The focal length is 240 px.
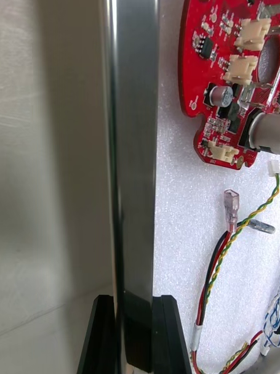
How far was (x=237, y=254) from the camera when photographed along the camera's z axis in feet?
0.691

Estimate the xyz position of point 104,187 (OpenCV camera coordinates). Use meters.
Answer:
(-0.016, 0.000, 0.108)

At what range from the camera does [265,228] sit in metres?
0.212

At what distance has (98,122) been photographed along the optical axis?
0.096 meters

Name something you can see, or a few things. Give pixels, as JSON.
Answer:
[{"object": "round red circuit board", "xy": [227, 79]}]

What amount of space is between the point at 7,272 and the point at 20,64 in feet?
0.256

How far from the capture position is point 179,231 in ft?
0.505

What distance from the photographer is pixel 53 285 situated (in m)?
0.112

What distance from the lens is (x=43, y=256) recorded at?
0.104m

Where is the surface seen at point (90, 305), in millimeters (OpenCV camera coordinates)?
(-26, 63, 128)

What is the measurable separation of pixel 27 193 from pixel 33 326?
6.8 cm

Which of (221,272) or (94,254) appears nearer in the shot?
(94,254)

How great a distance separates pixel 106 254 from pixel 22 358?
63 millimetres

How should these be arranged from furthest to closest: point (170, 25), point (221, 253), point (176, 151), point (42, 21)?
point (221, 253) > point (176, 151) > point (170, 25) > point (42, 21)

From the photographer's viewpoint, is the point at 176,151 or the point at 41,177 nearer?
the point at 41,177

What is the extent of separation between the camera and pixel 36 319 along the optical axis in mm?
113

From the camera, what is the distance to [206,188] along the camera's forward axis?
155 mm

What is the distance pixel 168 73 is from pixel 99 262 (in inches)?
3.79
